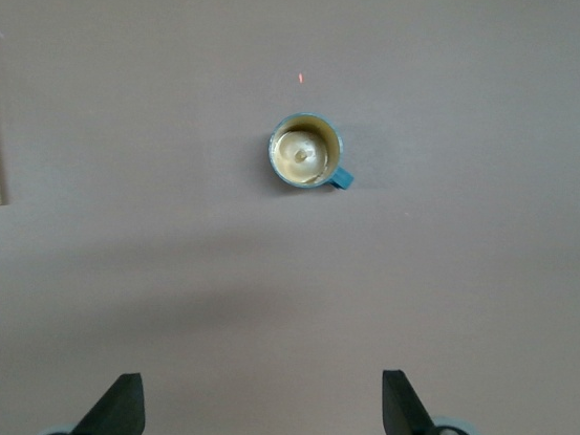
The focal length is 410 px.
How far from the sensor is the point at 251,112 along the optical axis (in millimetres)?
545

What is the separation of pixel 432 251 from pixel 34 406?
0.603 metres

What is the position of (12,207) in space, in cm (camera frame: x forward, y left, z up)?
(54.6, 37.7, 1.4)

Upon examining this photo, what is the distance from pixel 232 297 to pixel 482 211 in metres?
0.366

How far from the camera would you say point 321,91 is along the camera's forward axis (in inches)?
21.45

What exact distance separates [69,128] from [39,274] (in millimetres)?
204

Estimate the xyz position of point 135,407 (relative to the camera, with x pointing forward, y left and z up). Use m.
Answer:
(0.141, 0.055, -0.067)

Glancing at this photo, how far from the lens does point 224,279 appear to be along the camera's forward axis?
1.827 ft

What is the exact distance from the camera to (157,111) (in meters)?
0.543

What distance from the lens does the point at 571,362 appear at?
0.572m

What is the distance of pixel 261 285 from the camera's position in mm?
558

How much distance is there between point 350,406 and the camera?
0.570 metres

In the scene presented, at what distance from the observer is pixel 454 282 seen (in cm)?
56.3

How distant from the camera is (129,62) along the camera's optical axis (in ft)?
1.768

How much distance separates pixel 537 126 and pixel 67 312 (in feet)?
2.280

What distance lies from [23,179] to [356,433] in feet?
1.911

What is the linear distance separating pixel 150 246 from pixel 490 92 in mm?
505

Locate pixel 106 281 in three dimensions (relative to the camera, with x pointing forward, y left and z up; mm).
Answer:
(554, 253, -88)
